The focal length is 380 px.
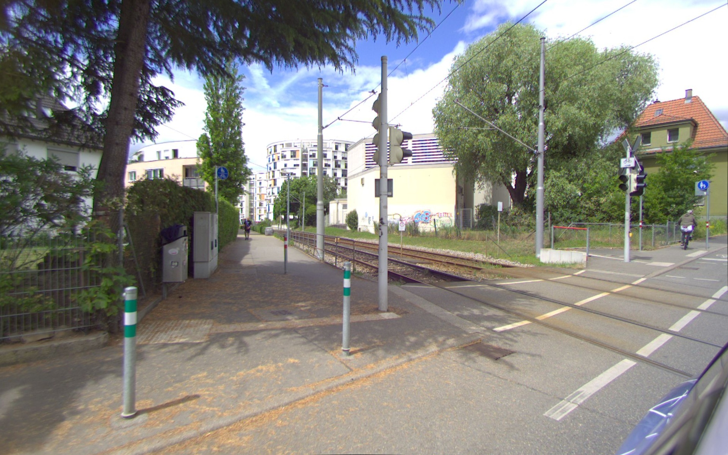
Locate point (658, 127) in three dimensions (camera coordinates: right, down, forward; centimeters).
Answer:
(2728, -840, 3428)

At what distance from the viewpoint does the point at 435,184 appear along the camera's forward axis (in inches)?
1528

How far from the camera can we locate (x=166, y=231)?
5.78m

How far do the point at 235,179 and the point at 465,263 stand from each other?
1268 inches

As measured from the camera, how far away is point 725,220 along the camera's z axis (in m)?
29.5

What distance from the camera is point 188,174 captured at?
46.1 m

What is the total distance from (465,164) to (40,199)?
32112mm

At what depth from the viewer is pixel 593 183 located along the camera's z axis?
26386 millimetres

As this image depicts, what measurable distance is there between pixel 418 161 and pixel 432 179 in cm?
518

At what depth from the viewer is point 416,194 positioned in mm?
39632

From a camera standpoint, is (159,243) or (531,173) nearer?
(159,243)

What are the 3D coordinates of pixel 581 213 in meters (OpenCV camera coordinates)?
(15.62, -0.66, 26.49)

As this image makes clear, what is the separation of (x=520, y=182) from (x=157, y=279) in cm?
3322

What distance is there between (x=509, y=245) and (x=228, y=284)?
1697 cm

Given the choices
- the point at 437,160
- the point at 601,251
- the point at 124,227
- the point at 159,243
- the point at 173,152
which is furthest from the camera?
the point at 173,152

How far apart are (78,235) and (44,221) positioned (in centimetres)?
44

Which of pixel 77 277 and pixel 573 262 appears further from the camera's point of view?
pixel 573 262

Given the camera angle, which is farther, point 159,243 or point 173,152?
point 173,152

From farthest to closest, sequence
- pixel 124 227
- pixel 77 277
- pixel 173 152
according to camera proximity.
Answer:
1. pixel 173 152
2. pixel 124 227
3. pixel 77 277

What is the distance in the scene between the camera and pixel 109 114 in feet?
19.6

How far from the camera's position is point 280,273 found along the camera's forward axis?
9084mm

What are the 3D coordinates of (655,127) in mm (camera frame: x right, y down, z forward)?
(27088, -8412, 34469)

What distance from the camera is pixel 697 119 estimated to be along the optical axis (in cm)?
3276
